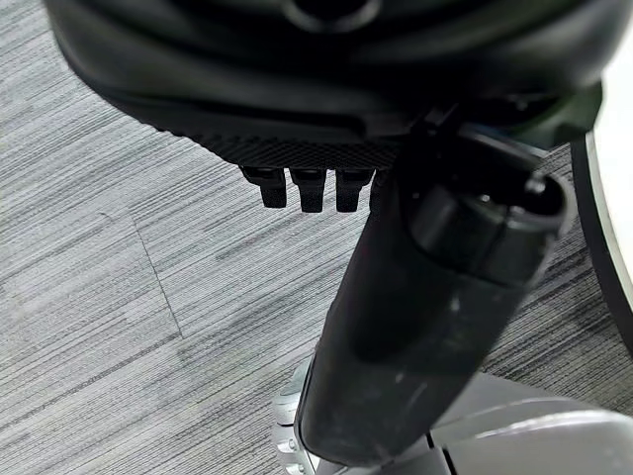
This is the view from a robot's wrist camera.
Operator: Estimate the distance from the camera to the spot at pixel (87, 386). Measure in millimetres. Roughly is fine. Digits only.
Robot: 576
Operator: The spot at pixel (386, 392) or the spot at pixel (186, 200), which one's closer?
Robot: spot at pixel (386, 392)
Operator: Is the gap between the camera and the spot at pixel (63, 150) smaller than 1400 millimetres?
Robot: yes
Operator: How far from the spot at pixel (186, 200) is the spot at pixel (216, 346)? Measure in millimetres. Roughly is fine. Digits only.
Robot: 317
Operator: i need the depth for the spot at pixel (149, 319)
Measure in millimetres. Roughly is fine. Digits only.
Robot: 599
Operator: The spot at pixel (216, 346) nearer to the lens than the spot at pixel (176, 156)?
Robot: yes
